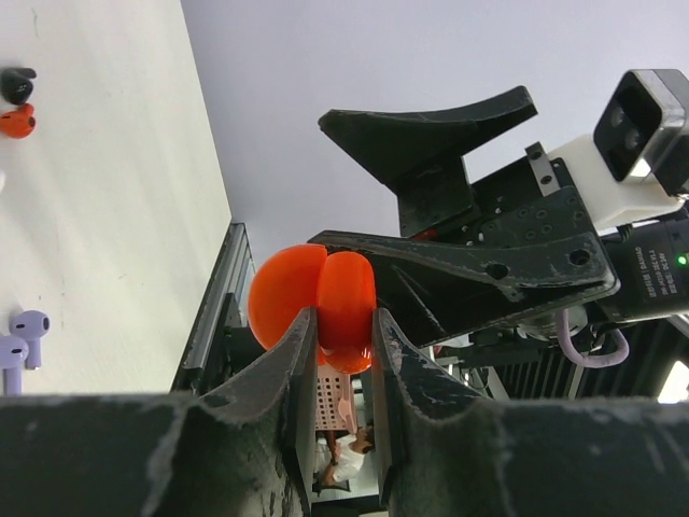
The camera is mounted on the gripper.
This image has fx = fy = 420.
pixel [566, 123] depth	0.750m
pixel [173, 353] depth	0.420m
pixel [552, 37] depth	0.679m
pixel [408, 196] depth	0.275m
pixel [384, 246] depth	0.179m
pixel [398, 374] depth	0.087m
